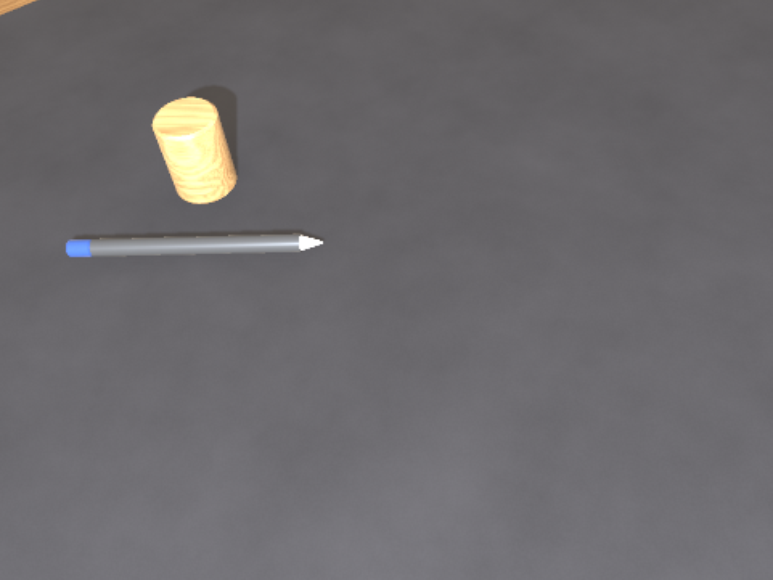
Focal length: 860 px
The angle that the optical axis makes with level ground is 51 degrees.
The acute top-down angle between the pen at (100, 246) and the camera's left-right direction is 3 degrees.
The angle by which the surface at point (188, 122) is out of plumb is 90 degrees.
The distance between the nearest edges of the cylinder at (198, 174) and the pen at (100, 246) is 2.5 cm.
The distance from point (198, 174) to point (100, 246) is 5.6 cm.
